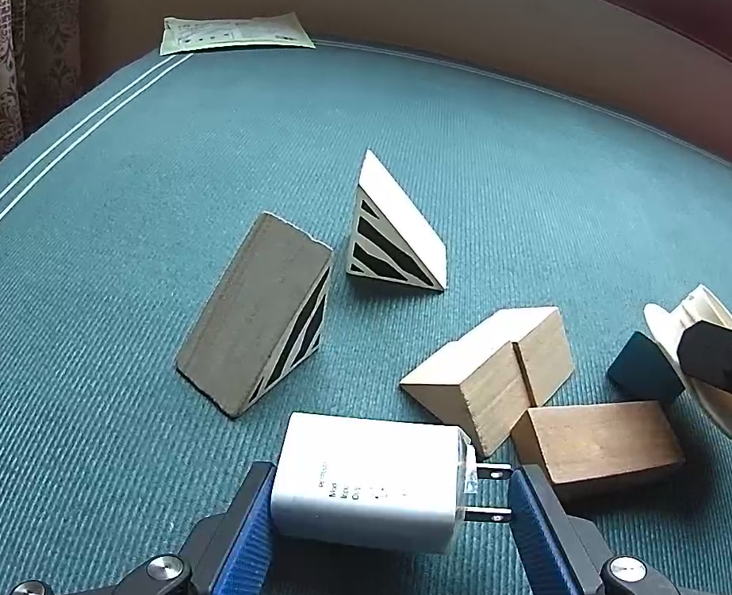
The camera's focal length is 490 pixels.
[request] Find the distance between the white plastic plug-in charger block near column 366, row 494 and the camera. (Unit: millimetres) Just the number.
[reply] 101
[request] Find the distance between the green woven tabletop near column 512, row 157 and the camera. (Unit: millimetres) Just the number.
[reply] 307
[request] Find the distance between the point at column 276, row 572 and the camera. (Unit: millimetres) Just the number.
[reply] 109
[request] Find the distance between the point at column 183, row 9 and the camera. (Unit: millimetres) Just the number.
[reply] 498
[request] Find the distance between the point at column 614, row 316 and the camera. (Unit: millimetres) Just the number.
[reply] 204
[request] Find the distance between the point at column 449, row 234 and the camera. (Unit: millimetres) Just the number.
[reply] 227
